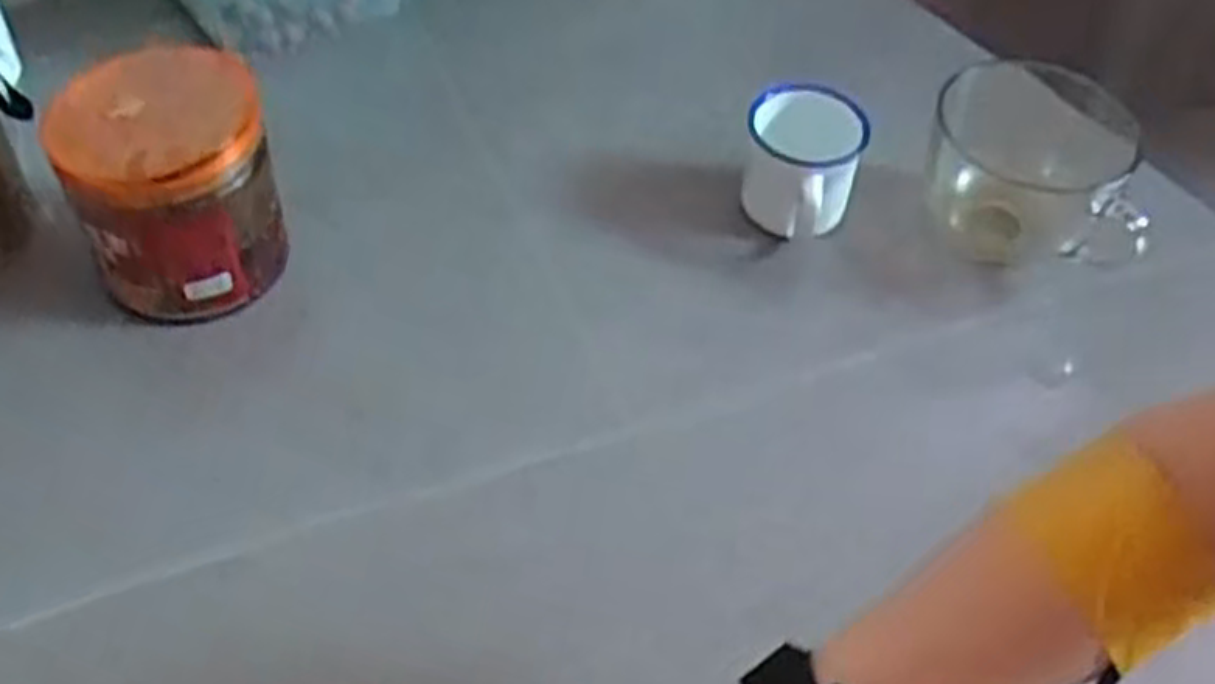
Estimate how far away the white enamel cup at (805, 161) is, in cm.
64.3
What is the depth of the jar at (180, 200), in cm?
58.8
